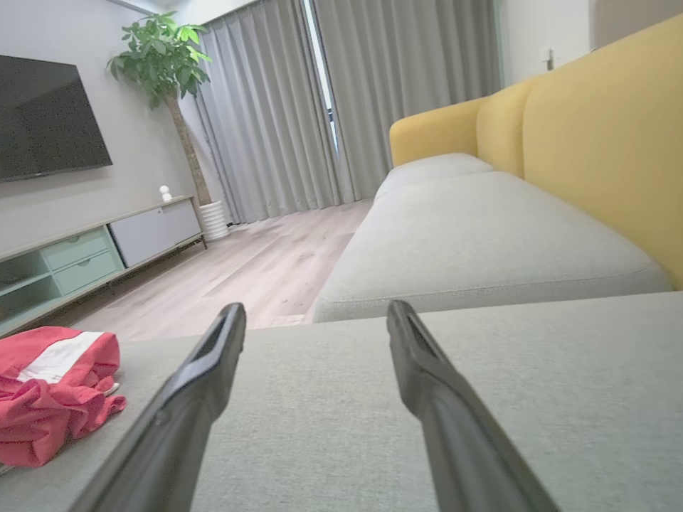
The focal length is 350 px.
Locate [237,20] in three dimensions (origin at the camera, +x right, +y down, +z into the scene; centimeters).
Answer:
(-100.2, -225.2, 342.7)

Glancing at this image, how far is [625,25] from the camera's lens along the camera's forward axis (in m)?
1.236

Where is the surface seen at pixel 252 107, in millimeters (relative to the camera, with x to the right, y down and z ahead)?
(-909, -1518, 3635)

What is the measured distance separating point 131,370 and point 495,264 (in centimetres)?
57.2

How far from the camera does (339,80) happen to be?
3.417m

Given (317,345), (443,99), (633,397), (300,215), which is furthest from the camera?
(300,215)

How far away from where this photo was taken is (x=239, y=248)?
278.9 centimetres

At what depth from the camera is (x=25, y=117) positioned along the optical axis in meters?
1.960

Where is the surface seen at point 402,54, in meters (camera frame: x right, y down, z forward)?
(0.523, -1.761, 3.249)

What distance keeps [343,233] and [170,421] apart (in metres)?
2.433

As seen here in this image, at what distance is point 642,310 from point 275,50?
379.1cm

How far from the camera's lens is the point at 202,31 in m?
3.524

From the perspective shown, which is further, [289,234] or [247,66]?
[247,66]

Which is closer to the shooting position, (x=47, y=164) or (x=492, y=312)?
(x=492, y=312)

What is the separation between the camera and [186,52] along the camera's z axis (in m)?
2.933

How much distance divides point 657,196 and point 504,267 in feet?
0.866

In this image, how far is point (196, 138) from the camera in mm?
3690

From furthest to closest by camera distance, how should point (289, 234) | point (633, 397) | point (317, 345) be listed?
point (289, 234)
point (317, 345)
point (633, 397)

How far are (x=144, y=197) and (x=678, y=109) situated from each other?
319.7 cm

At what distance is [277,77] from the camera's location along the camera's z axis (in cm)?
350.9

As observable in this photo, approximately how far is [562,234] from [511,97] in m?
1.107

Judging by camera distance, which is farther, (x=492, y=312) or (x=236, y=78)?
(x=236, y=78)

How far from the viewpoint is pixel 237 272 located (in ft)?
7.148
